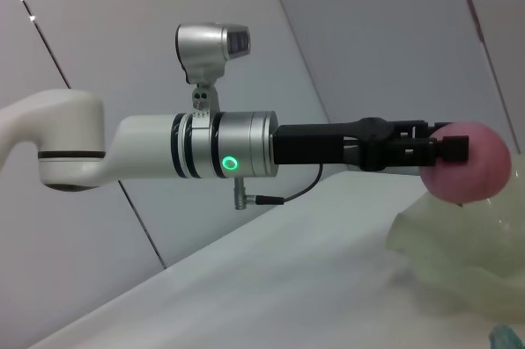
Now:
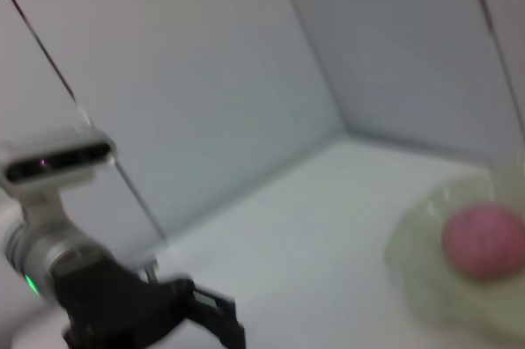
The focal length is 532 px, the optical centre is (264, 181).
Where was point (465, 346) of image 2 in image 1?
[469, 326]
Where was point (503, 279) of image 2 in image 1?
[503, 271]
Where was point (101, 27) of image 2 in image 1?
[120, 66]
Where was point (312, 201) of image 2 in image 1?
[314, 230]
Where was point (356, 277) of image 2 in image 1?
[359, 283]
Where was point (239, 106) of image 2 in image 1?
hidden
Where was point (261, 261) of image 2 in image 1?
[263, 279]
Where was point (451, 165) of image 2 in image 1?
hidden
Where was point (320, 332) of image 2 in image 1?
[324, 329]
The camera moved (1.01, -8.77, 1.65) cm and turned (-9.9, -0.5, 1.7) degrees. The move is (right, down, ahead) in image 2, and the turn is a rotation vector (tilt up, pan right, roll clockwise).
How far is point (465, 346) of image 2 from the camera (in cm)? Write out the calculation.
In image 1: (469, 326)
Lens distortion: small
Without the rotation = (469, 326) rotated by (9.9, 0.5, -1.7) degrees = (471, 225)
Shift in y = 225 - 346 = -121 px
Pixels from centre = 225 - 181 = 44 px
Depth = (focal length * move down - pixels from centre * move ahead) / shift = (532 * (-8.77) - 44 * 1.65) / (-121) = (-4665.64 - 72.6) / (-121) = -4738.24 / (-121) = 39.2 cm
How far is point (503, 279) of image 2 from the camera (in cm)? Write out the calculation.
In image 1: (503, 271)
Lens distortion: small
Without the rotation = (503, 271) rotated by (9.9, 0.5, -1.7) degrees = (507, 171)
Shift in y = 171 - 279 = -108 px
Pixels from centre = 171 - 181 = -10 px
Depth = (focal length * move down - pixels from centre * move ahead) / shift = (532 * (-8.77) - (-10) * 1.65) / (-108) = (-4665.64 - (-16.5)) / (-108) = -4649.14 / (-108) = 43.0 cm
